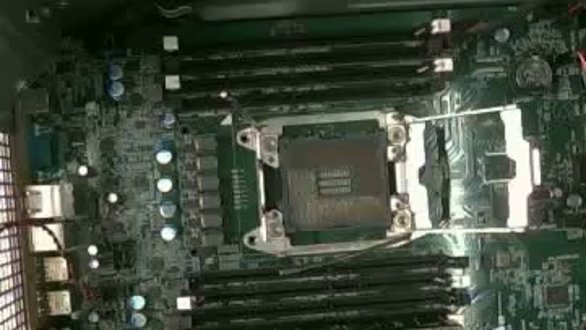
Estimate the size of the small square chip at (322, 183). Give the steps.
Real size ≈ 5.8 cm
Edges: (283, 185), (389, 180)
Size in the image = sqrt((389 - 283)^2 + (185 - 180)^2) = 106 px
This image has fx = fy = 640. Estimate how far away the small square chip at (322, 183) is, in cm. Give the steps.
Distance from the camera = focal length * real size / size in the image = 640 * 5.8 / 106 = 35.0 cm
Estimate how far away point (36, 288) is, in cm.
32.7
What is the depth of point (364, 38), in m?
0.348
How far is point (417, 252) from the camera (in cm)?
35.2
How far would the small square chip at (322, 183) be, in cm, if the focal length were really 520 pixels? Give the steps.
Distance from the camera = focal length * real size / size in the image = 520 * 5.8 / 106 = 28.5 cm
